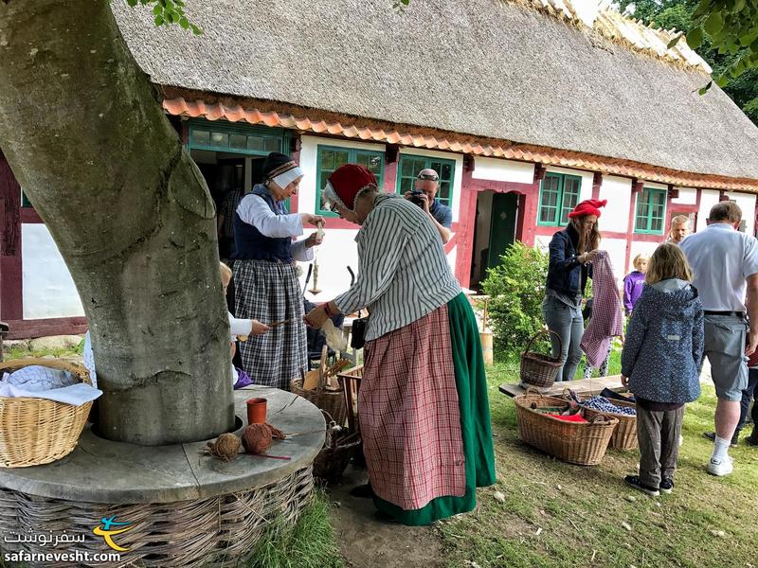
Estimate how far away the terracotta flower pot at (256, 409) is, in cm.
255.7
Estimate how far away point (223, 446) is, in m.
2.248
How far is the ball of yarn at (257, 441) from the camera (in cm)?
233.8
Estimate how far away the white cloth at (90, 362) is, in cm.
253.9
